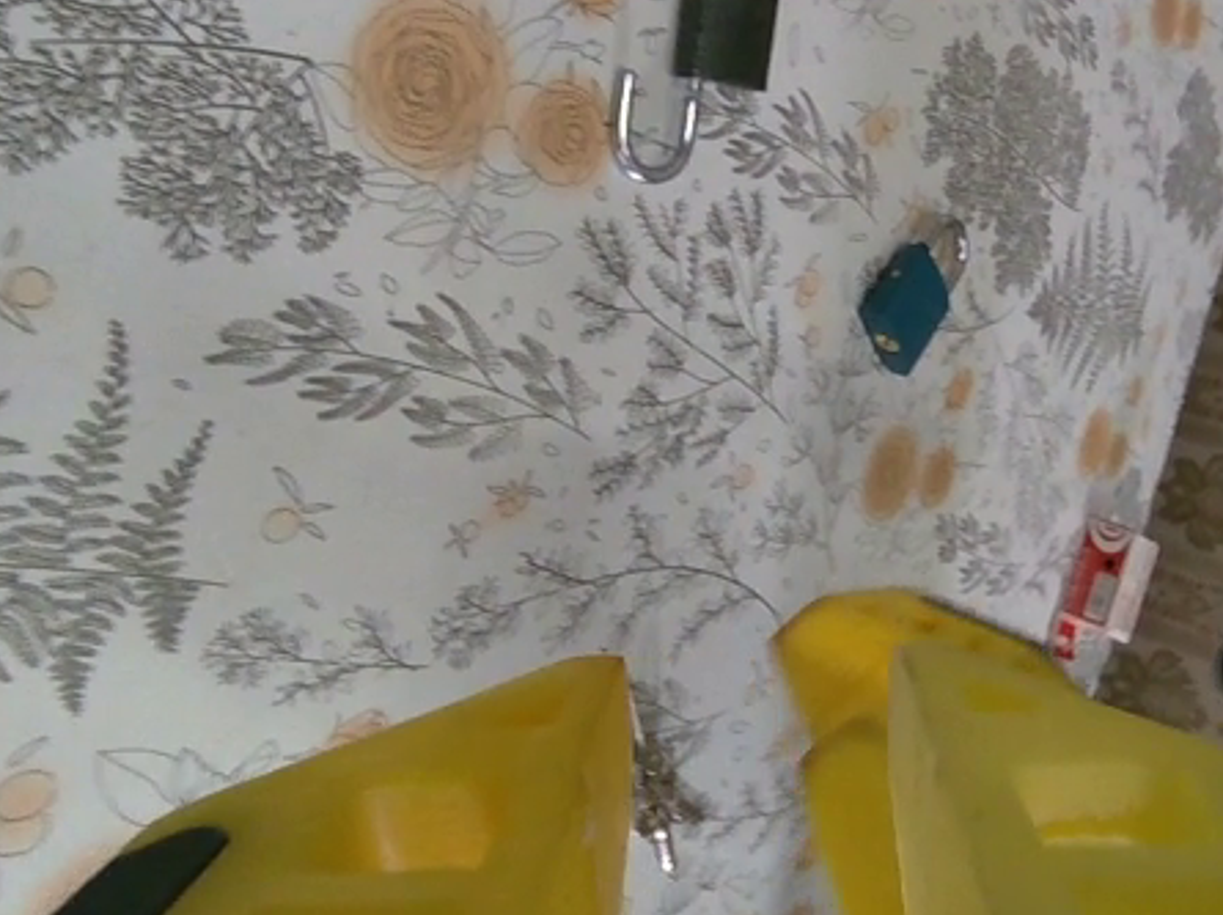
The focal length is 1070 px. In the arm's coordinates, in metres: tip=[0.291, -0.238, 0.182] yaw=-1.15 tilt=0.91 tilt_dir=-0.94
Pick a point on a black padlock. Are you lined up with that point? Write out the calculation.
Black padlock: at (724, 31)
Going straight down, the gripper lands at: (47, 354)
Gap right in the image ≈ 0.172 m
Gap up in the image ≈ 0.050 m
Image right, in the arm's axes = (cos(yaw), sin(yaw)) = (cos(-1.15), sin(-1.15)) = (0.408, -0.913)
Image up, in the arm's axes = (-sin(yaw), cos(yaw)) = (0.913, 0.408)
Move = gap right × image right + gap up × image up = 0.172 × (0.408, -0.913) + 0.050 × (0.913, 0.408) = (0.116, -0.137) m
Goal = tip + move = (0.291, -0.238) + (0.116, -0.137) = (0.407, -0.375) m
Distance to move = √(0.116² + (-0.137)²) = 0.180 m
Lined up (within 0.02 m)? 0.180 ≥ 0.02, so no
